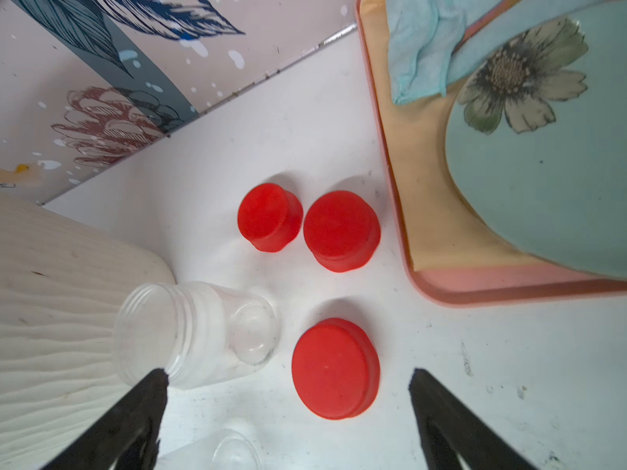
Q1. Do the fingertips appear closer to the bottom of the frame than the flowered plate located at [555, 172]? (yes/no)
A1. yes

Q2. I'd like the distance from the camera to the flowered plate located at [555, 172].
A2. 7.6 inches

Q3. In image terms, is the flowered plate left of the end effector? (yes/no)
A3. no

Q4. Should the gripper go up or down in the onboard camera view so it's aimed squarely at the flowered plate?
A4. up

